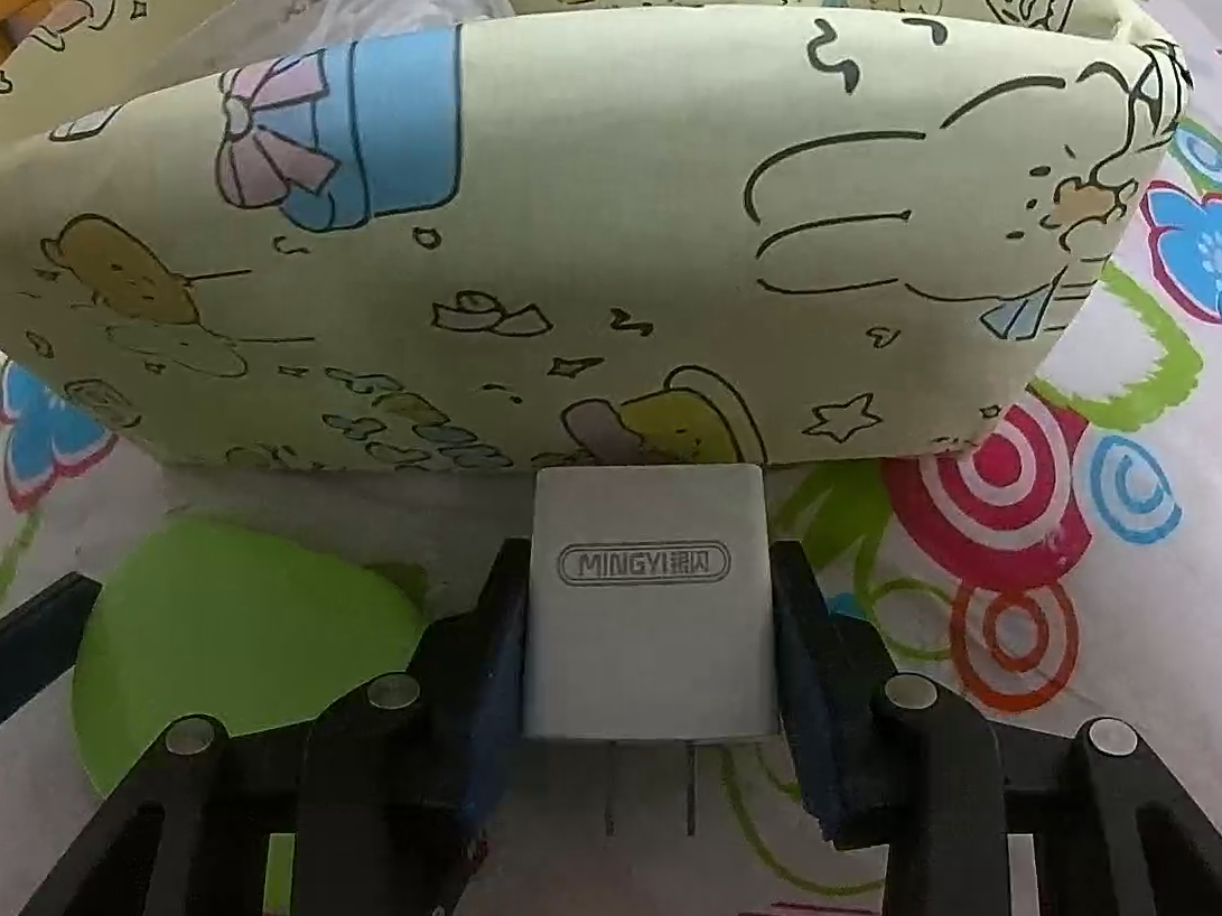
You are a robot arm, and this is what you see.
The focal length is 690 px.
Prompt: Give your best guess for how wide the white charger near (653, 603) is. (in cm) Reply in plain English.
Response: 3.7 centimeters

